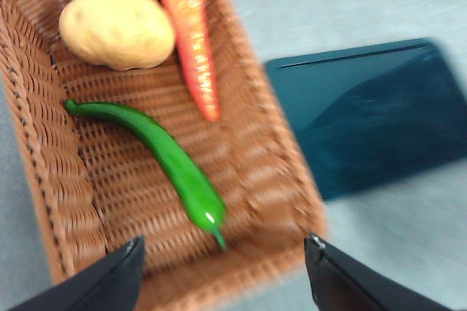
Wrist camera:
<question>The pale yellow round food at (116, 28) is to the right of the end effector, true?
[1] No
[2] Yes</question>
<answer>1</answer>
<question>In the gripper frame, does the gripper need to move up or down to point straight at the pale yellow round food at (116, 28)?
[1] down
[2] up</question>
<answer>2</answer>
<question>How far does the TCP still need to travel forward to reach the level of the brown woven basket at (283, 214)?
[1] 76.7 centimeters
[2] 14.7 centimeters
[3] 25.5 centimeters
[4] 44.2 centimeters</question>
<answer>2</answer>
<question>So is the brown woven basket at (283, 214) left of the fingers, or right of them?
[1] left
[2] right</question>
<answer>2</answer>
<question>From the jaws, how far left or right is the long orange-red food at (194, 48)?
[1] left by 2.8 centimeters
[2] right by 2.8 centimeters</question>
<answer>1</answer>
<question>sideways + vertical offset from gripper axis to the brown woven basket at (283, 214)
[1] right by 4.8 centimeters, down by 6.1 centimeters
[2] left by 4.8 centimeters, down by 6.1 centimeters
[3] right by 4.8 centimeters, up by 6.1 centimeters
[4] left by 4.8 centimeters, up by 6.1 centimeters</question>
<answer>1</answer>
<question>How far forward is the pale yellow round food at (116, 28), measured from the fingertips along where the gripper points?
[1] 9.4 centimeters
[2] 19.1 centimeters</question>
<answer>2</answer>
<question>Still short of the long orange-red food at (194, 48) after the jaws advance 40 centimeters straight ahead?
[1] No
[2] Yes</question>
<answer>1</answer>
